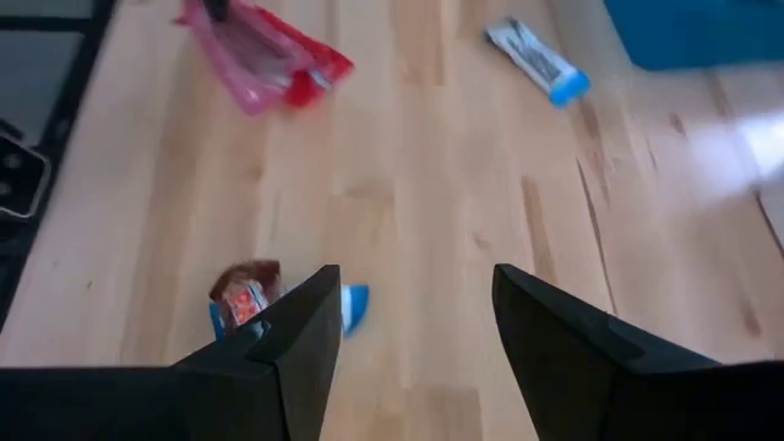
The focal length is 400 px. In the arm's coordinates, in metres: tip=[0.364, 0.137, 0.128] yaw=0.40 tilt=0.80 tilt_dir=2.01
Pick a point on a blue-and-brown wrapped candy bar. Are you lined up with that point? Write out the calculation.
Blue-and-brown wrapped candy bar: at (251, 300)
Where the gripper would land if it went straight down: (418, 350)
Gap right in the image ≈ -0.086 m
Gap up in the image ≈ 0.019 m
Image right, in the arm's axes = (cos(yaw), sin(yaw)) = (cos(0.40), sin(0.40)) = (0.921, 0.389)
Image up, in the arm's axes = (-sin(yaw), cos(yaw)) = (-0.389, 0.921)
Move = gap right × image right + gap up × image up = -0.086 × (0.921, 0.389) + 0.019 × (-0.389, 0.921) = (-0.087, -0.016) m
Target = tip + move = (0.364, 0.137) + (-0.087, -0.016) = (0.277, 0.121) m
Distance to move = √((-0.087)² + (-0.016)²) = 0.088 m
Lined up (within 0.02 m)? 0.088 ≥ 0.02, so no
